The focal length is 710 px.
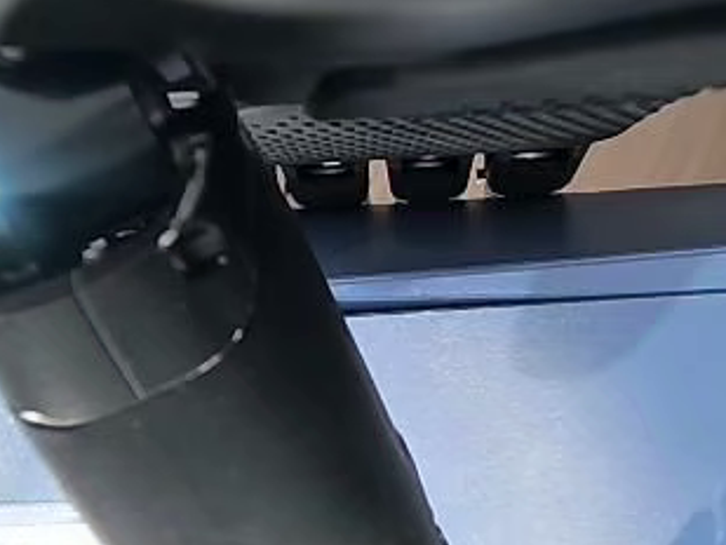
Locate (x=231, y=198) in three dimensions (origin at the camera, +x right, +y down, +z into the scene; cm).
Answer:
(-1.1, -0.6, 6.2)

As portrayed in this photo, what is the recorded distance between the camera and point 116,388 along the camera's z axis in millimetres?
59

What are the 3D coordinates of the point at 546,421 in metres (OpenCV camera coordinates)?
(0.035, 0.029, 0.135)

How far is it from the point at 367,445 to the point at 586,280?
5.7 centimetres

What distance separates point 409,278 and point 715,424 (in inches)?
2.47

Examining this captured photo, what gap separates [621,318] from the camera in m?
0.115

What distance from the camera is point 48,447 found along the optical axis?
0.202 feet

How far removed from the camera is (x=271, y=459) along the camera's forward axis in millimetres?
63

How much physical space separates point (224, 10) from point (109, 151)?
0.015 meters

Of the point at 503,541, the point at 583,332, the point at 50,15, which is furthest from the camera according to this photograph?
the point at 503,541

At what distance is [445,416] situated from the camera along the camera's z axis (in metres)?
0.138

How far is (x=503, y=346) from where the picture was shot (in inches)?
4.66

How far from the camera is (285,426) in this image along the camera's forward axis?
0.207 feet

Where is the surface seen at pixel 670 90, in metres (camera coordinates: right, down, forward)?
(0.026, -0.015, 0.063)

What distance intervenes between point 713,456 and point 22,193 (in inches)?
4.94

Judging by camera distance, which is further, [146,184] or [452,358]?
[452,358]

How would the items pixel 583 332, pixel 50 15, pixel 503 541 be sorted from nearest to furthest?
pixel 50 15
pixel 583 332
pixel 503 541

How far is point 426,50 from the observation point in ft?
0.189

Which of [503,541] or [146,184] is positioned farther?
[503,541]

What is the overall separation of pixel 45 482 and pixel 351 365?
0.375 ft

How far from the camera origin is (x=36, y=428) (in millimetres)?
61

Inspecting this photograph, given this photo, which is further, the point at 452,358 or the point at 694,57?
the point at 452,358
